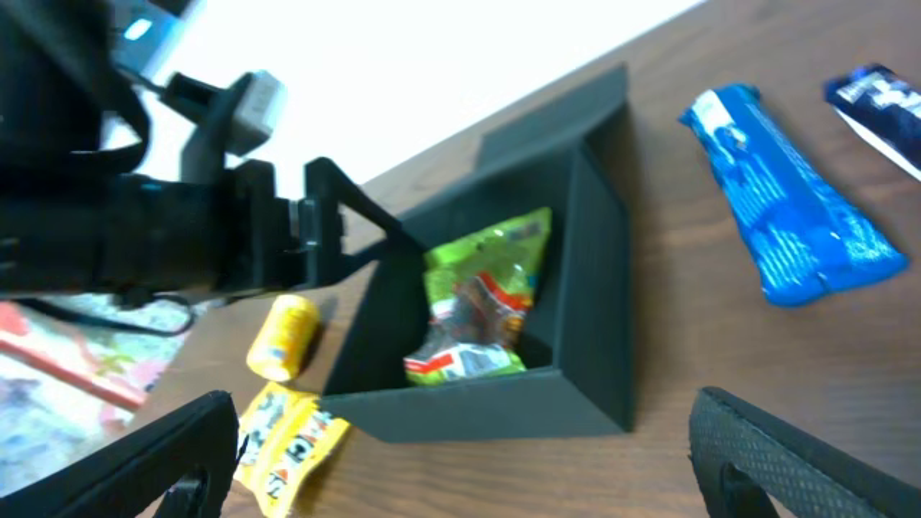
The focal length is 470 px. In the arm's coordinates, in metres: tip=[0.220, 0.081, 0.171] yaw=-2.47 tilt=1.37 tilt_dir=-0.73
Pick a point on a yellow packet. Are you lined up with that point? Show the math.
Yellow packet: pixel (295, 433)
Going straight down, the gripper lands: below the image
Offset right in the image ~ -0.306 m
Offset up in the image ~ 0.171 m
Image right, in the arm's axes = (cos(yaw), sin(yaw)) = (cos(-2.47), sin(-2.47)) = (-0.783, -0.622)
Image up, in the arm's axes = (-sin(yaw), cos(yaw)) = (0.622, -0.783)
Move = offset right * image right + offset up * image up = -0.306 * (-0.783, -0.622) + 0.171 * (0.622, -0.783) = (0.346, 0.056) m
Goal = tip + move = (0.220, 0.081) + (0.346, 0.056) = (0.566, 0.137) m
Length of the move = sqrt(0.346**2 + 0.056**2) = 0.351 m
Lined up (within 0.02 m)? 0.351 >= 0.02, so no
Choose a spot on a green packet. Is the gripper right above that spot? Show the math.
Green packet: pixel (484, 266)
Going straight down, the gripper lands: below the image
Offset right in the image ~ -0.080 m
Offset up in the image ~ 0.227 m
Image right, in the arm's axes = (cos(yaw), sin(yaw)) = (cos(-2.47), sin(-2.47)) = (-0.783, -0.622)
Image up, in the arm's axes = (-sin(yaw), cos(yaw)) = (0.622, -0.783)
Move = offset right * image right + offset up * image up = -0.080 * (-0.783, -0.622) + 0.227 * (0.622, -0.783) = (0.204, -0.128) m
Goal = tip + move = (0.220, 0.081) + (0.204, -0.128) = (0.424, -0.047) m
Length of the move = sqrt(0.204**2 + (-0.128)**2) = 0.241 m
Lined up (within 0.02 m)? 0.241 >= 0.02, so no
